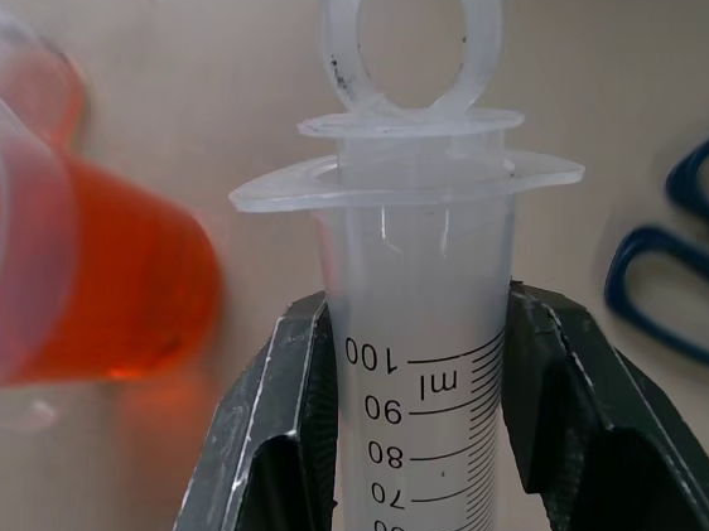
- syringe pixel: x=416, y=352
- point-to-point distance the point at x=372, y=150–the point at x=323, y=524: 54 millimetres
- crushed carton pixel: not in this picture
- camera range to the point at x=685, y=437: 59 millimetres
